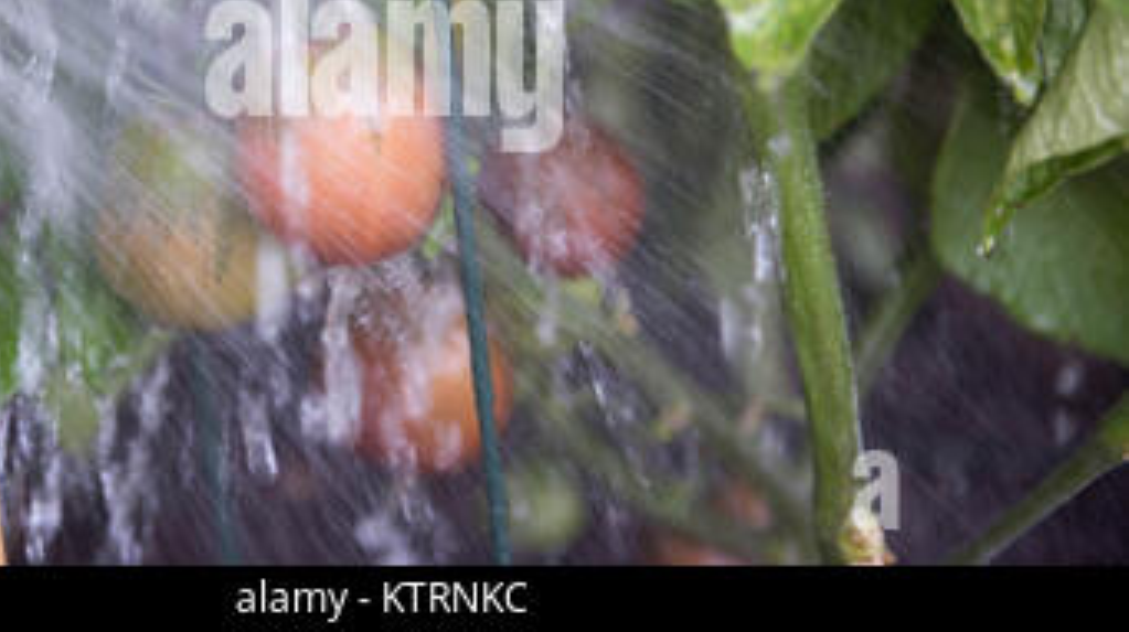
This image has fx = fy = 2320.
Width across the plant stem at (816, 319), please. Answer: 1.6 centimetres.
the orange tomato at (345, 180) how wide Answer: 6.4 centimetres.
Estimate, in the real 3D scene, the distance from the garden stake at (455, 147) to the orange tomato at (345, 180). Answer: 4.0 centimetres.
